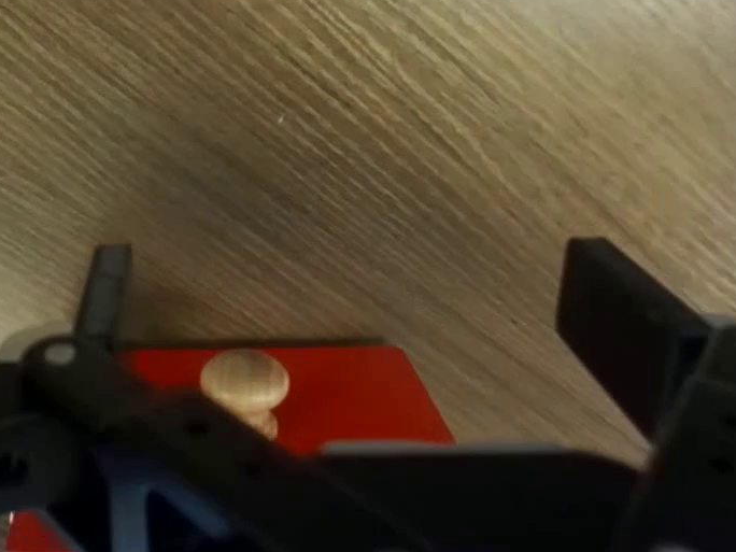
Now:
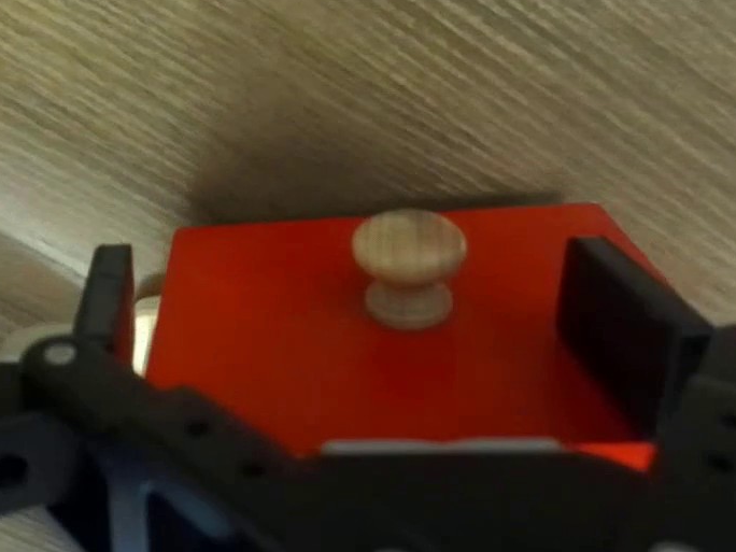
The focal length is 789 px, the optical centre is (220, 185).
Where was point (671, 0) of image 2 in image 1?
[453, 274]
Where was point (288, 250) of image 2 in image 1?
hidden
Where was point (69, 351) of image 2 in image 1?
on the gripper
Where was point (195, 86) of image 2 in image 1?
hidden
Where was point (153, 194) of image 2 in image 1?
hidden
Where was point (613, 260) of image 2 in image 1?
on the gripper
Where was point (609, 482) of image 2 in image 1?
on the gripper
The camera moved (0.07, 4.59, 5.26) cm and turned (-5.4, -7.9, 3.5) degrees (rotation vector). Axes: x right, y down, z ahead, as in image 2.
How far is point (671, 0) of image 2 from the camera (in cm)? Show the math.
In image 1: (453, 274)
Lens distortion: small
Corrected for the turn = (453, 274) rotated by (5.4, 7.9, -3.5) degrees = (578, 183)
Parallax in y = 183 - 0 = 183 px
Pixels from centre = 183 - 185 = -2 px
Depth = (focal length * move down - pixels from centre * move ahead) / parallax = (789 * 4.59 - (-2) * 5.26) / 183 = (3621.51 - (-10.52)) / 183 = 3632.03 / 183 = 19.8 cm
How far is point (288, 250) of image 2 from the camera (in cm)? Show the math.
In image 1: hidden, so can't triangulate
Depth ~ 20.6 cm
